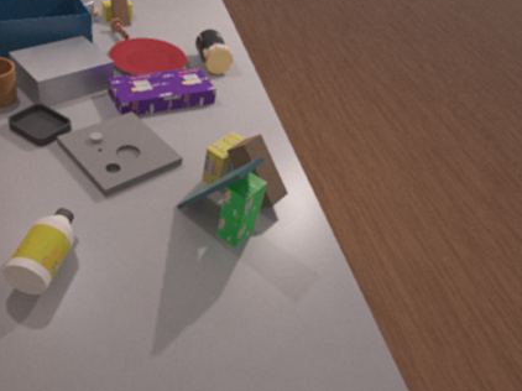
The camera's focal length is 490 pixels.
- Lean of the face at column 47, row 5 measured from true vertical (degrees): 0
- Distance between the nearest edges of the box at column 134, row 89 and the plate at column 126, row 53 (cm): 1.5
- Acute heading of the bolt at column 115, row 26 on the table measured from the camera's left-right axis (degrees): 57
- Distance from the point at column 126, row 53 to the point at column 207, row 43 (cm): 21.1
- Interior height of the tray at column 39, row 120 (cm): 1.5
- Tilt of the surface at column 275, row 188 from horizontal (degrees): 45
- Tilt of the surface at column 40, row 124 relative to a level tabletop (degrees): 0
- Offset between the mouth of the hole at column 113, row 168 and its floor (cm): 1.3
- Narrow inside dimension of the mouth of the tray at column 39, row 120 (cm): 8.1
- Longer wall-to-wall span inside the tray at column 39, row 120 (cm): 9.5
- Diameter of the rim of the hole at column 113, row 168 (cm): 2.9
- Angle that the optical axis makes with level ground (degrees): 42
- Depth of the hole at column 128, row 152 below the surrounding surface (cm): 0.9
